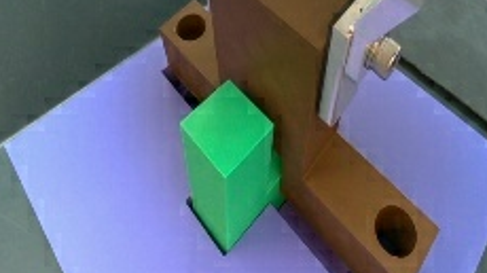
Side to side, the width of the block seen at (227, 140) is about 3.8 centimeters.
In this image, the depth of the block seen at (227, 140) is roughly 14.1 centimeters.
